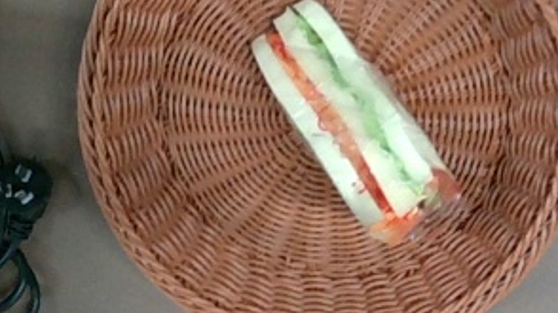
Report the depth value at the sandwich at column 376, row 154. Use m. about 0.366 m
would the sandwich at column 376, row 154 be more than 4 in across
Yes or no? no
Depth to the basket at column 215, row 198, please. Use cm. about 49.2 cm
